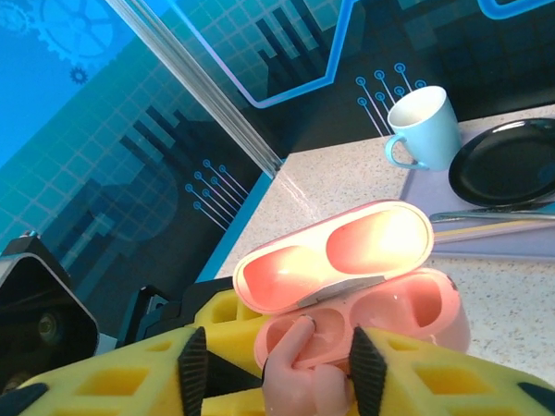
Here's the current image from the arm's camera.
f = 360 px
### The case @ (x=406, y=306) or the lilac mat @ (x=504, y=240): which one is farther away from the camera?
The lilac mat

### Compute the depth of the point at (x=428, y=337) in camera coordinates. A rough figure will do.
9 cm

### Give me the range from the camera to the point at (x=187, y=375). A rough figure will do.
8 cm

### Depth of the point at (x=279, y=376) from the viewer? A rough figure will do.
10 cm

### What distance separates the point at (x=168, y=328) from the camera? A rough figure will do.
14 cm

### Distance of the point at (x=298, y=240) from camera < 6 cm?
No

